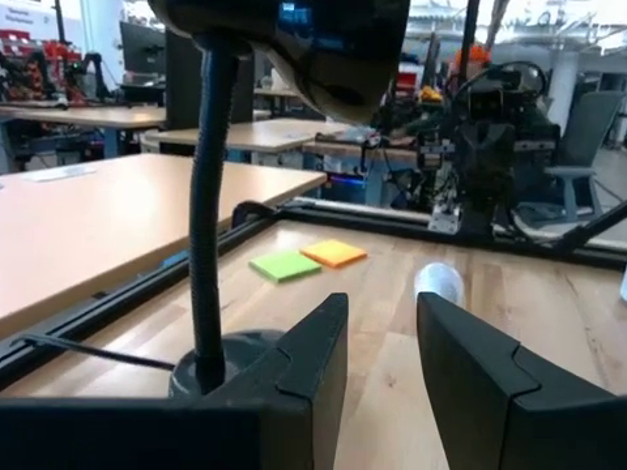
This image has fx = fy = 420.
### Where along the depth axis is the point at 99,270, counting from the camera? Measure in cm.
~61.7cm

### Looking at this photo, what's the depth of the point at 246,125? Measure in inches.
~112.0in

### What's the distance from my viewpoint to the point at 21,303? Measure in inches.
~20.4in

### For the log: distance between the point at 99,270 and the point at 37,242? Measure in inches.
~7.0in

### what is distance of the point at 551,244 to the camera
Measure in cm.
~66.2cm

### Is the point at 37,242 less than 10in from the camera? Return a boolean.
False

